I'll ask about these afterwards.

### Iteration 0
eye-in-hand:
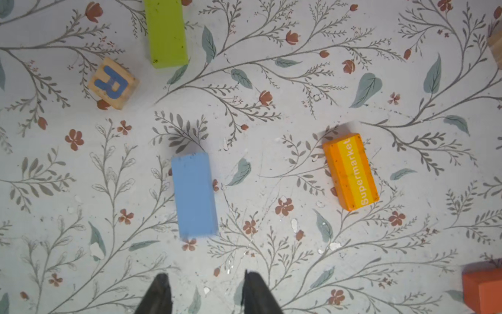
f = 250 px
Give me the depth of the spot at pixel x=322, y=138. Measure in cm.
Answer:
23.9 cm.
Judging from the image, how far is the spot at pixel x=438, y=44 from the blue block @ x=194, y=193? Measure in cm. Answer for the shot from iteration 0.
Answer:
24.7 cm.

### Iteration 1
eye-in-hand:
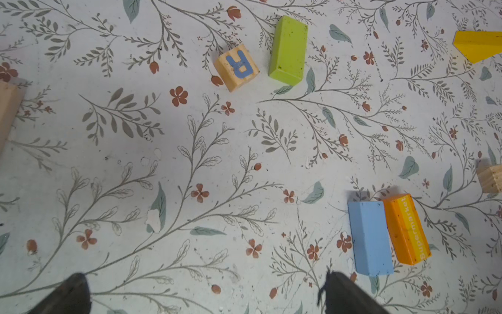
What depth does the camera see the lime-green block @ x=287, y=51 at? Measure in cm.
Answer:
25.1 cm.
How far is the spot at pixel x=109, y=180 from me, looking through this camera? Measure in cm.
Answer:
17.4 cm.
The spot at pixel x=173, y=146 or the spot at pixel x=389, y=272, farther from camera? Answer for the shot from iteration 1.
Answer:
The spot at pixel x=389, y=272.
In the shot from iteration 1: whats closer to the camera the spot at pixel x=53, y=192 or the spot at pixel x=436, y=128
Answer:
The spot at pixel x=53, y=192.
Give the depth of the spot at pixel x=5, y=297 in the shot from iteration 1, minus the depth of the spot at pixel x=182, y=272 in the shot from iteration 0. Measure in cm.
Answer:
-9.4 cm.
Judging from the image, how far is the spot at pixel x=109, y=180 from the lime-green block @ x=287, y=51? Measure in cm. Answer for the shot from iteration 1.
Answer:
19.6 cm.
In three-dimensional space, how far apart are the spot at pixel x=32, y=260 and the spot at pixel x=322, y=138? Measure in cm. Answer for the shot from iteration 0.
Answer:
28.6 cm.
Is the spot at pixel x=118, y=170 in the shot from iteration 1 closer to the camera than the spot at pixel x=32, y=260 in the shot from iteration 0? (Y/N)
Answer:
Y.
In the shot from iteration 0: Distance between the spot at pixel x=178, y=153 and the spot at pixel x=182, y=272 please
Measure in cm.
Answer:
10.3 cm.
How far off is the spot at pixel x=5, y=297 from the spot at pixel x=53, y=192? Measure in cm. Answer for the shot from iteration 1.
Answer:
6.4 cm.
